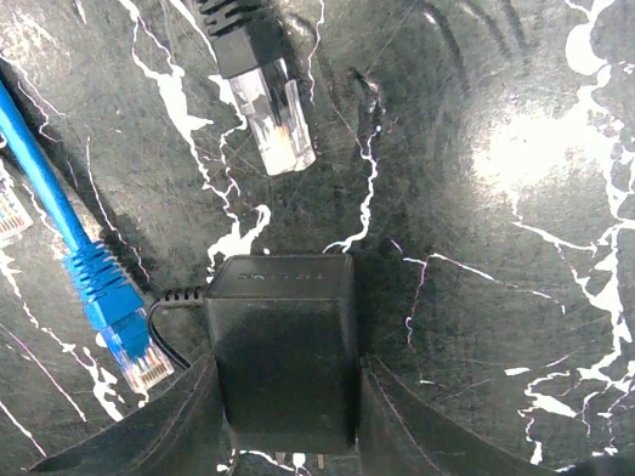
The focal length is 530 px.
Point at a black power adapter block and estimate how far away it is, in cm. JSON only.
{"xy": [282, 328], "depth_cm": 12.2}
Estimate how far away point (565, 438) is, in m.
0.158
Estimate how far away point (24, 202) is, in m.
0.149
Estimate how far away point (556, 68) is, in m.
0.112
